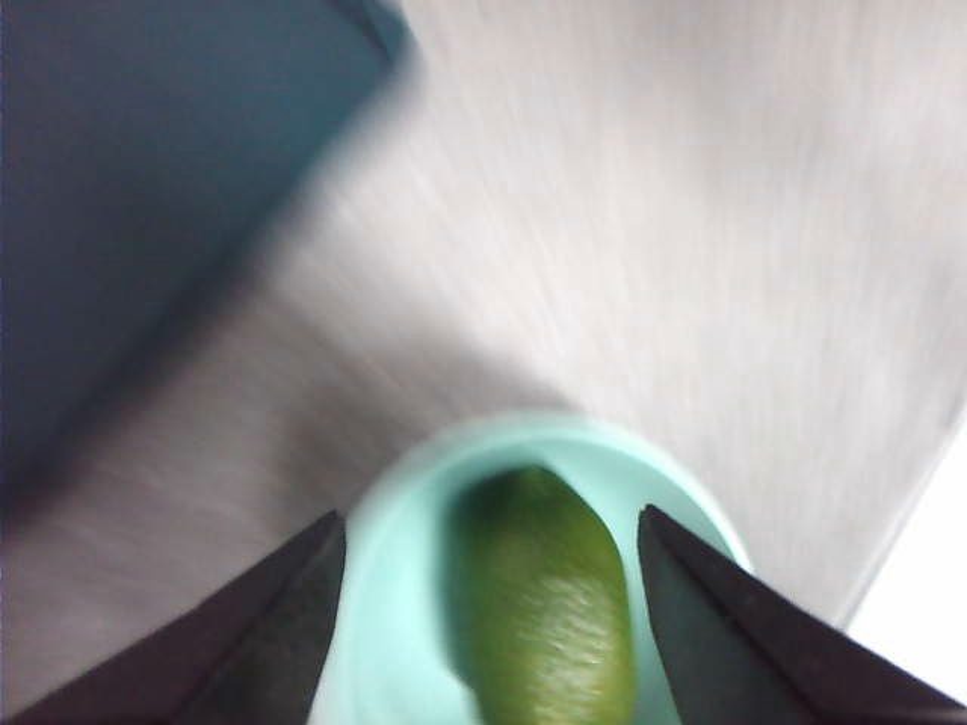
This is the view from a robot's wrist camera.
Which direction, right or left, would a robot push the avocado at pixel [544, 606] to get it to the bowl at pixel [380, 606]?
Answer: left
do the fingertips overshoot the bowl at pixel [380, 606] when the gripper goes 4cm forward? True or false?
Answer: false
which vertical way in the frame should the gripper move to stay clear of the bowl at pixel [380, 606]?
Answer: up
